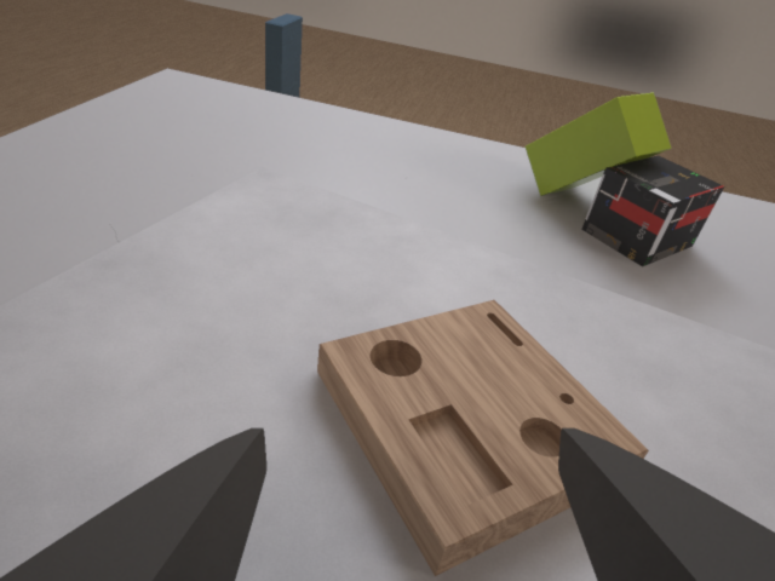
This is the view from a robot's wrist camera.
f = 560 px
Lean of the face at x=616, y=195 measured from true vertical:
0°
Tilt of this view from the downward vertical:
54°
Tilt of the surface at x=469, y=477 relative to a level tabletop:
0°
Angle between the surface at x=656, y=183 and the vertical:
90°
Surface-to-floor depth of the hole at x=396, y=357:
1.2 cm
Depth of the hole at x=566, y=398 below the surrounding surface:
0.5 cm
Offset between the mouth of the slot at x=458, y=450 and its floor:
0.5 cm
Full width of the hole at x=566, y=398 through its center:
0.6 cm
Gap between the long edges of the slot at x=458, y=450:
1.9 cm
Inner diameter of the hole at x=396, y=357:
2.2 cm
